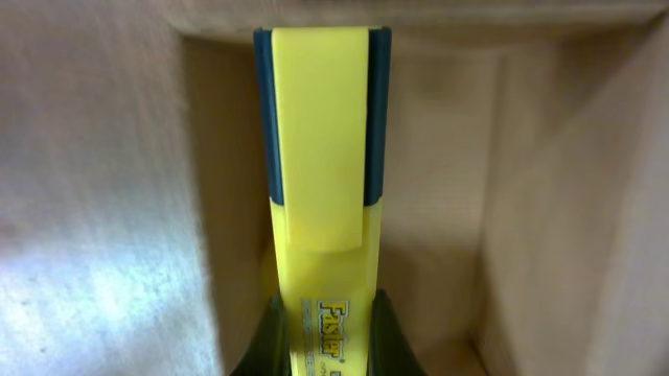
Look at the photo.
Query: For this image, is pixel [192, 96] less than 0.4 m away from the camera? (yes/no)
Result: yes
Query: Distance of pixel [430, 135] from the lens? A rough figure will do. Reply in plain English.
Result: 0.19 m or so.
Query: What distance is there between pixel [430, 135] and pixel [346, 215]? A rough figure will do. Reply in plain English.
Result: 0.15 m
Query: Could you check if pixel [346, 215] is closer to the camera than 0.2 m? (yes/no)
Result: yes
